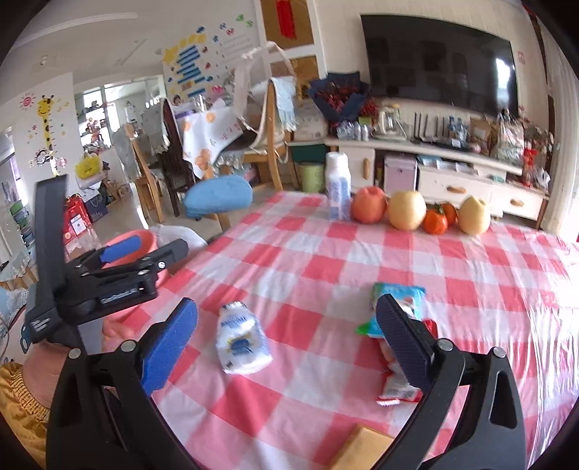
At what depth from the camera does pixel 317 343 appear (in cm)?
23.1

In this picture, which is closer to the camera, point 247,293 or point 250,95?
point 247,293

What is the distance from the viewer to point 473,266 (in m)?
0.28

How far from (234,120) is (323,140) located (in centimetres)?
63.6

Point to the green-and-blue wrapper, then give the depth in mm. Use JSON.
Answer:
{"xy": [408, 294], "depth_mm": 232}

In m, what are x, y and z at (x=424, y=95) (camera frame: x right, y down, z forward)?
(0.972, -0.985, 1.100)

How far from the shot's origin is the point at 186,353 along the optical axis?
0.23 m

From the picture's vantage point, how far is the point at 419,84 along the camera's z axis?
3.489 ft

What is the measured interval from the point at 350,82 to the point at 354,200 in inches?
53.64

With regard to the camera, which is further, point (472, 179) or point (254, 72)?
point (254, 72)

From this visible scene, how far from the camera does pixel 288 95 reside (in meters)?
1.30

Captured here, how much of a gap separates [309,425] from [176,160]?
163.8 cm

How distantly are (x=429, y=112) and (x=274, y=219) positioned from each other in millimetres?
1541

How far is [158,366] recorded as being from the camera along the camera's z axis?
66mm

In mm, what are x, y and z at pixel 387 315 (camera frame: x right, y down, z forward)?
(50, 39, 96)

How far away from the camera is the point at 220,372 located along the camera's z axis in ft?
0.68

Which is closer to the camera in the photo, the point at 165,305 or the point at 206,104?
the point at 165,305

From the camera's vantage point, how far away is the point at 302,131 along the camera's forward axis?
1.56 m

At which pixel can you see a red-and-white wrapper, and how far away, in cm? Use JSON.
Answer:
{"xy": [396, 389], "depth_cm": 14.4}
